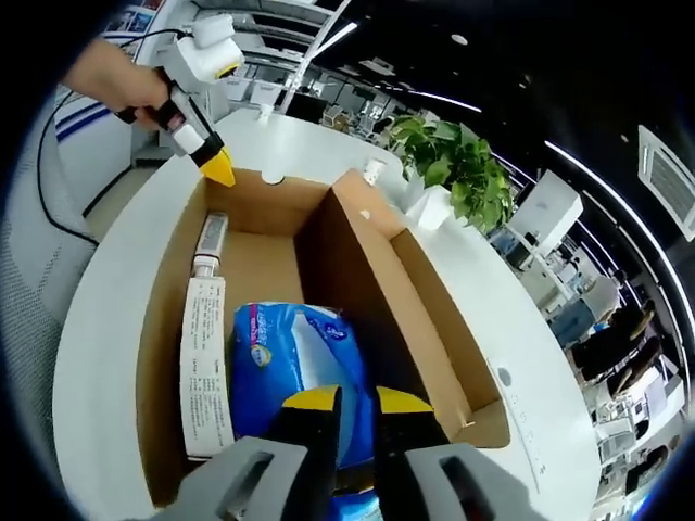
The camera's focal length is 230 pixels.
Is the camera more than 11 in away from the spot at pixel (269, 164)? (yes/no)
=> yes
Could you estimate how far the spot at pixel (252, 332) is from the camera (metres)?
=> 0.138 m
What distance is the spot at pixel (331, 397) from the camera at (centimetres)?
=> 9.3 cm
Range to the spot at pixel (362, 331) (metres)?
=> 0.178 m
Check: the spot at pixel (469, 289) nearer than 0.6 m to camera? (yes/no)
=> yes
